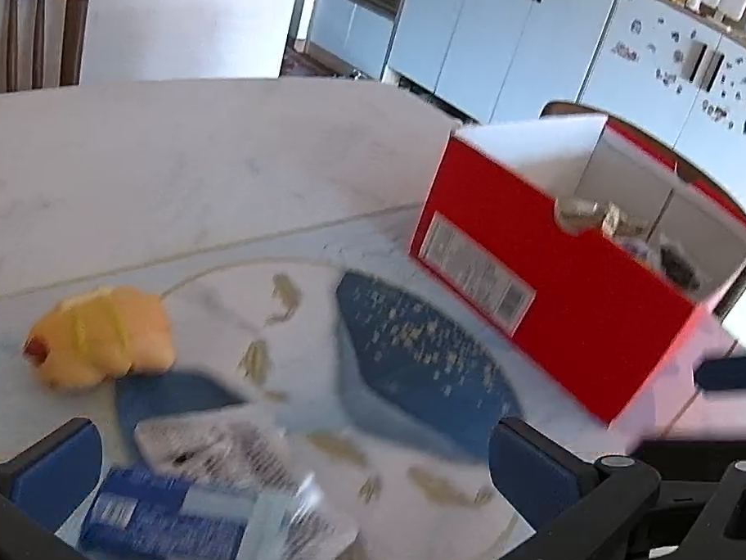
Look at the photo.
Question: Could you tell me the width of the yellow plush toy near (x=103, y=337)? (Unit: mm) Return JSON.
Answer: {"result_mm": 46}

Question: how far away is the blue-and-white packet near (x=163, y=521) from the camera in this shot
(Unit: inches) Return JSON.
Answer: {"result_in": 9.3}

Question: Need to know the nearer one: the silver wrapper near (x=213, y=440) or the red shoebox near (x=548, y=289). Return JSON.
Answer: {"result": "silver wrapper"}

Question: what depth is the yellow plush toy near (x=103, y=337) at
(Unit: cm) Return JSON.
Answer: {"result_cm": 28.9}

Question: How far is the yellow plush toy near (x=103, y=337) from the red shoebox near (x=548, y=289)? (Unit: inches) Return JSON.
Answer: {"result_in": 10.9}

